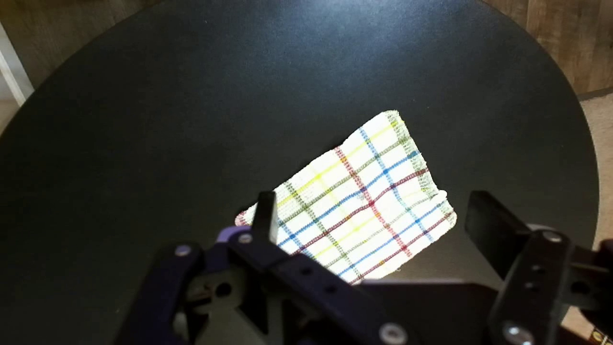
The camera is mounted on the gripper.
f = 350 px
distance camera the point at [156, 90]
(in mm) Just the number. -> 429
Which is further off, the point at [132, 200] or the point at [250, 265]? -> point at [132, 200]
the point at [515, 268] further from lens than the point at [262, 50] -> No
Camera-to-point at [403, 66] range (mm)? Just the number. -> 476
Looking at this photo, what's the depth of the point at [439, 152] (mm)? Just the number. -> 536
